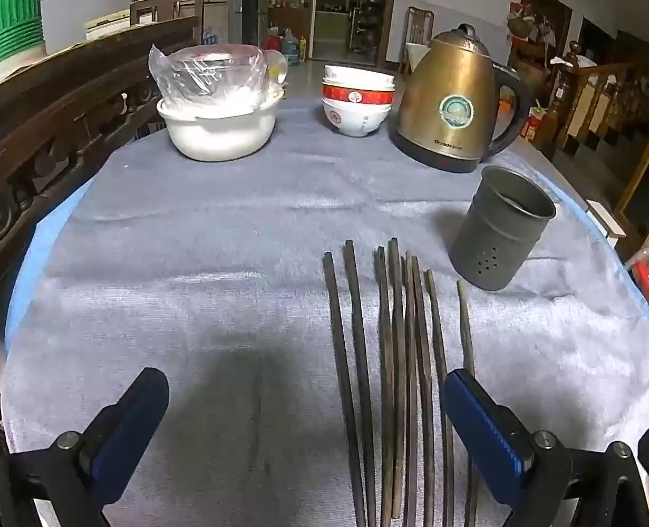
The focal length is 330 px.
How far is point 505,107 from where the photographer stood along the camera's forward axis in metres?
3.41

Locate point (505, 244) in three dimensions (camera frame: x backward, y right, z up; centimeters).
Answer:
(-25.7, 16.2, 1.9)

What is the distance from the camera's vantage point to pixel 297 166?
16.58 inches

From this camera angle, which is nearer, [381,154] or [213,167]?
[213,167]

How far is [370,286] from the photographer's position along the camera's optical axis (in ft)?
0.93

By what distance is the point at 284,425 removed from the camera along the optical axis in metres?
0.19

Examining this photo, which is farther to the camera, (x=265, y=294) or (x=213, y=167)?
(x=213, y=167)

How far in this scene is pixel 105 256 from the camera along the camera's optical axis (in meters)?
0.28

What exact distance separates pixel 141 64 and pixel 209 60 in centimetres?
31.3

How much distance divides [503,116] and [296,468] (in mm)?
4132

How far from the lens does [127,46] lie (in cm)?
40.5

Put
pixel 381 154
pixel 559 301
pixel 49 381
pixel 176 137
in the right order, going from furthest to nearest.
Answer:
pixel 381 154 > pixel 176 137 > pixel 559 301 > pixel 49 381

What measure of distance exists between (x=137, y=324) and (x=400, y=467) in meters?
0.23

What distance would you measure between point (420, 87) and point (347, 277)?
33.0 cm

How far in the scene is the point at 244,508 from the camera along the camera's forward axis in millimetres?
151

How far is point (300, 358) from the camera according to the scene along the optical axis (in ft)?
0.76

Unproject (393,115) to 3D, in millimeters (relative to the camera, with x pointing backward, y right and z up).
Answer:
(-588, 139, 295)

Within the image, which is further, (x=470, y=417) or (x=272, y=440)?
(x=272, y=440)

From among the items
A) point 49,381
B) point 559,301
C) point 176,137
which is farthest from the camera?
point 176,137

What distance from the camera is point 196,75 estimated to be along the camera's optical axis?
12.56 inches

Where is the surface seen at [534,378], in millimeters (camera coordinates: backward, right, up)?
(-232, 189, -99)

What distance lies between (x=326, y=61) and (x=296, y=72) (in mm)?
1010

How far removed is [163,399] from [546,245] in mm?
462
